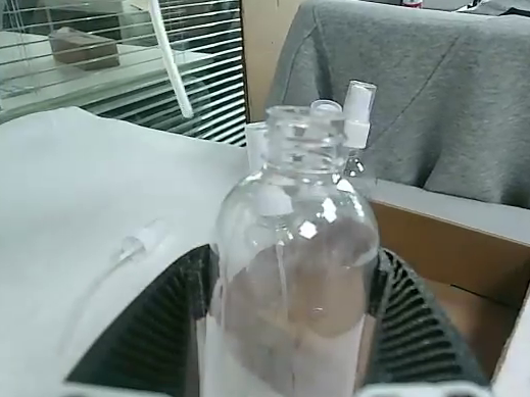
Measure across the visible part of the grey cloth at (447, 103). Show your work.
Real span ≈ 17.6 cm
Edges: (438, 191), (457, 14)
Apparent span = √((457 - 438)² + (191 - 14)²) = 178 px
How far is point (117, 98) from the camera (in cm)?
96.0
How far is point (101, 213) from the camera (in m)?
0.436
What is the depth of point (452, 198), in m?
0.463
